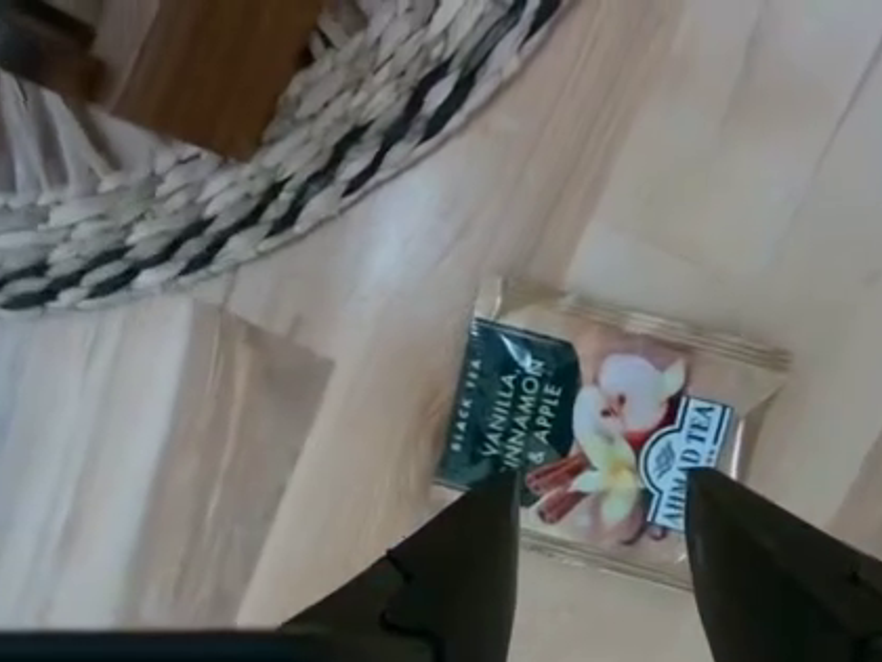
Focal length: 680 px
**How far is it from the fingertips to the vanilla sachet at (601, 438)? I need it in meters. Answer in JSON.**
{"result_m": 0.060}

